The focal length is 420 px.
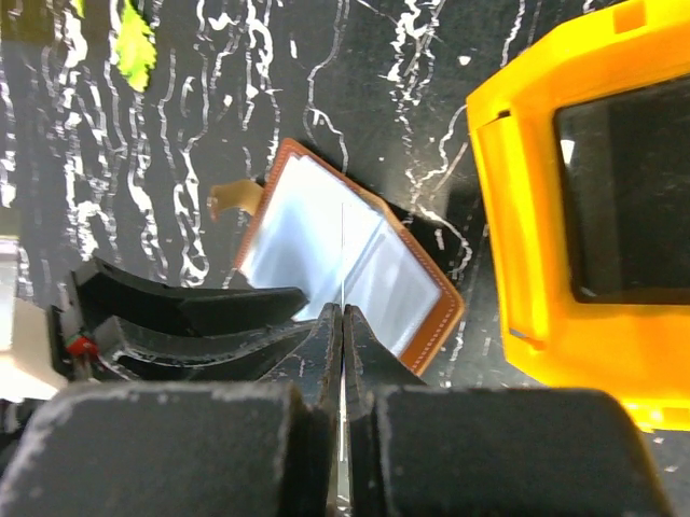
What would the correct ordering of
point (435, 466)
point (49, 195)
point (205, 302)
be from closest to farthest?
point (435, 466), point (205, 302), point (49, 195)

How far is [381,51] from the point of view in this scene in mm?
222

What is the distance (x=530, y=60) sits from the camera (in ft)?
0.436

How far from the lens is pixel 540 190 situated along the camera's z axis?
0.168m

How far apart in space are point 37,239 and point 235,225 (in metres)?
0.282

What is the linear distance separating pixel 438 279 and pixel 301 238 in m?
0.088

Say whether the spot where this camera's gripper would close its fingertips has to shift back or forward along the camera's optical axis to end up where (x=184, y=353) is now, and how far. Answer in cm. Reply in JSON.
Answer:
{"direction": "forward", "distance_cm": 2.4}

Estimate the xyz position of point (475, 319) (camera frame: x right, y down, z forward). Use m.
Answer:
(0.068, 0.030, 0.226)

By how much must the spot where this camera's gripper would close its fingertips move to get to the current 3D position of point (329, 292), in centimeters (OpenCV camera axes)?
(-1.0, -0.2, 10.5)

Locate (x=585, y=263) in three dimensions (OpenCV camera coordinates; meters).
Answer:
(0.109, 0.000, 0.193)

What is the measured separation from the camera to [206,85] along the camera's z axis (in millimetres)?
284

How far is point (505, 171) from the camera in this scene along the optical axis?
0.550ft

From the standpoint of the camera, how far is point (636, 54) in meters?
0.128

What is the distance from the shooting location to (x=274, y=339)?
0.211 metres

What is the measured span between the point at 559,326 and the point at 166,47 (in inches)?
12.00

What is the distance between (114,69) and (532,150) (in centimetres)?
31.8

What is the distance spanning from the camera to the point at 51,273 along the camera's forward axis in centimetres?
43.5

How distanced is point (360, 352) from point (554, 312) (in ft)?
0.366

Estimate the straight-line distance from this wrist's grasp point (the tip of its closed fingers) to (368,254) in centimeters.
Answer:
9.1

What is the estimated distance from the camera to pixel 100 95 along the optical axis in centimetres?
33.9

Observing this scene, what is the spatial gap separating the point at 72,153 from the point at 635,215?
42.5 cm

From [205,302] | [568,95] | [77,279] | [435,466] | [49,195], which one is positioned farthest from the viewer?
[49,195]

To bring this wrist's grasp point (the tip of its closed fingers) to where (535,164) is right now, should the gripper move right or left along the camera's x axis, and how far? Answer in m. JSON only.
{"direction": "right", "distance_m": 0.076}

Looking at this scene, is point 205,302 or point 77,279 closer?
point 77,279

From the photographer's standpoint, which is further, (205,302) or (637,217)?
(205,302)

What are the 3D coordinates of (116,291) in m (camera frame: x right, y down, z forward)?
(-0.111, 0.014, 0.200)
